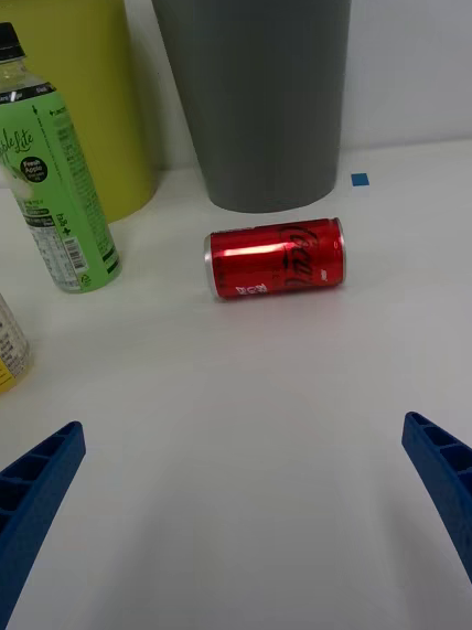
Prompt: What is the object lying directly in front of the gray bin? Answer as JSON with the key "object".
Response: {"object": "red soda can"}

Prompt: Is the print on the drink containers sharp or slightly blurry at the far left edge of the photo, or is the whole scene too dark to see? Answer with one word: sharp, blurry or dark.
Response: blurry

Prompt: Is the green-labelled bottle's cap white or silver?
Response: Neither, the cap on the green-labelled bottle is black.

Prompt: How far away does the point near x=87, y=95 sit from the point where this was shot? Answer in centimetres. Format: JSON
Response: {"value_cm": 42.0}

Prompt: Estimate how far from the lens the gray bin near x=256, y=84 is. Answer in centimetres. Format: JSON
Response: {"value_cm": 38.6}

Prompt: What's the z-distance of the spot at pixel x=168, y=306 from the camera? Answer in centimetres. Format: JSON
Response: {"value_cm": 35.9}

Prompt: Give me the direct distance from the gray bin near x=256, y=84 to the point near x=87, y=95. Answer in centimetres. Format: JSON
Response: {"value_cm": 16.8}

